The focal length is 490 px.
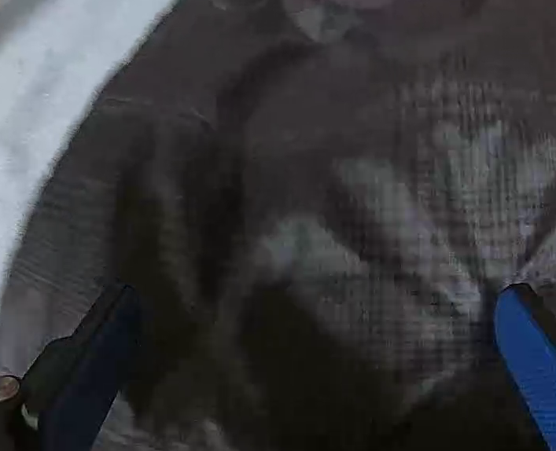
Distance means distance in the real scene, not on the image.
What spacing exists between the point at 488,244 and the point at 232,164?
83 mm

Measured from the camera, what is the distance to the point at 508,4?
15.5 centimetres

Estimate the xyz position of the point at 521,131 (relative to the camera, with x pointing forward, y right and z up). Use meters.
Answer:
(0.118, 0.067, 0.024)

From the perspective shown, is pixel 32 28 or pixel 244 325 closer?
pixel 244 325

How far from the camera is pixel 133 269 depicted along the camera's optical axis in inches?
5.39

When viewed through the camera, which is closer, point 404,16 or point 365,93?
point 365,93

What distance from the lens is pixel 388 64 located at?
0.157 metres

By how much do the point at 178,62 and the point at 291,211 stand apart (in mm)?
92

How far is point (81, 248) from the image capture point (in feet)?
0.472

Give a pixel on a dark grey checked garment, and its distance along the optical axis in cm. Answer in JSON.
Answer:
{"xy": [474, 167], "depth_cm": 12.1}

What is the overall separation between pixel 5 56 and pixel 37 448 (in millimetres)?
395

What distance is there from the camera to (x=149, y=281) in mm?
135

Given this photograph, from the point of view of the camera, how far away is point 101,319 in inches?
3.87

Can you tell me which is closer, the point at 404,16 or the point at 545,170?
the point at 545,170

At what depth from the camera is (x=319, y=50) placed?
7.32 inches

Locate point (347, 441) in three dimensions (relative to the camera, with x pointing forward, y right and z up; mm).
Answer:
(108, 16, -53)

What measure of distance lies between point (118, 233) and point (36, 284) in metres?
0.035

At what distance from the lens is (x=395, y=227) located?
0.124m
